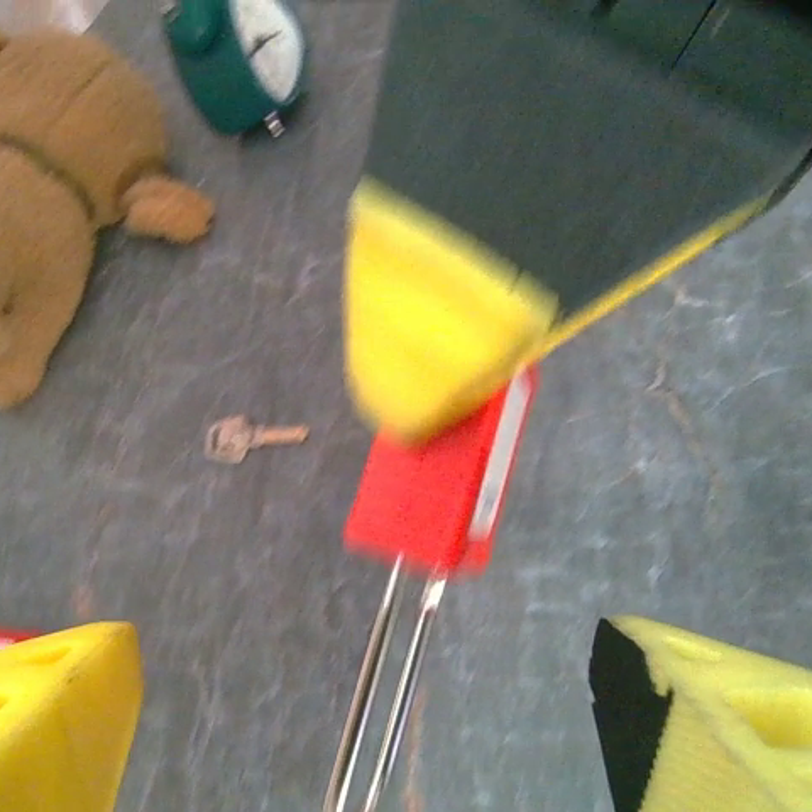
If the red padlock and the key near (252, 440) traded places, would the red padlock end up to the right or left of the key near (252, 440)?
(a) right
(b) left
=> (b) left
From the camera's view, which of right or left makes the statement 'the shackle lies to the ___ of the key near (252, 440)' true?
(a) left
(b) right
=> (b) right
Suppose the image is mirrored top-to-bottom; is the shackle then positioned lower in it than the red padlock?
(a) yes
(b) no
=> (b) no
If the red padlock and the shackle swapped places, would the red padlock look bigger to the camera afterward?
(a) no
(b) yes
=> (a) no
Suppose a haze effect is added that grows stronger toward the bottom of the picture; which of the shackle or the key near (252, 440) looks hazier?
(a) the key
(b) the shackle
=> (b) the shackle
